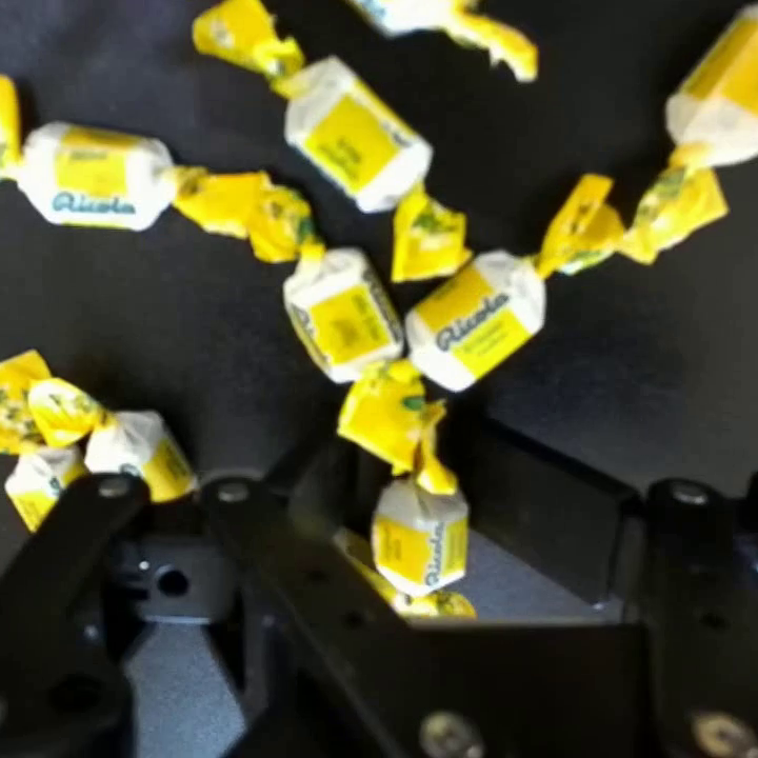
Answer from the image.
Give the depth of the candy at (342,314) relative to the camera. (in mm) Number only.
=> 135
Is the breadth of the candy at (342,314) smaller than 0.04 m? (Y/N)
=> Y
